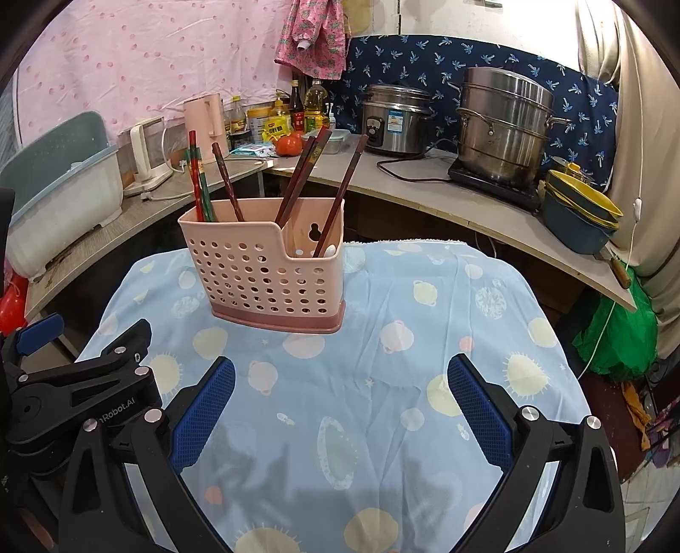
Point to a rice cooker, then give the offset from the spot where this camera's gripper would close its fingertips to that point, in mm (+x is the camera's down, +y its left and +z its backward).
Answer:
(395,119), offset (-578, -171, -592)

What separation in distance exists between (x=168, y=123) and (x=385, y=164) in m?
0.78

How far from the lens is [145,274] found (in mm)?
383

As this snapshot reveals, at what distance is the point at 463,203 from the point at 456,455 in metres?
0.55

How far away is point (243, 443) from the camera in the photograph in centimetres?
21.3

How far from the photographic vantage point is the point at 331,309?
0.30 metres

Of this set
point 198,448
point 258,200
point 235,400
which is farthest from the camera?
point 258,200

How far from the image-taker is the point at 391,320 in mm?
332

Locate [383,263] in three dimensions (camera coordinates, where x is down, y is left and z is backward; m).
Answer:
(-0.033, -0.061, -0.387)

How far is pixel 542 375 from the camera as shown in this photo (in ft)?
0.78

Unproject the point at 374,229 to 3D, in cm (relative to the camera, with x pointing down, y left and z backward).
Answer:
(-16.9, -9.5, -76.7)

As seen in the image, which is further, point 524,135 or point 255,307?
point 524,135

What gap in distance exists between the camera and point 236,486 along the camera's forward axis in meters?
0.18

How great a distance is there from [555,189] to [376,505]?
0.70 meters

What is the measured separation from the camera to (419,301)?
34.6cm

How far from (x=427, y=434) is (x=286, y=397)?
149mm

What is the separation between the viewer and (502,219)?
1.720 ft

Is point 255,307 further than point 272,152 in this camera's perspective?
No
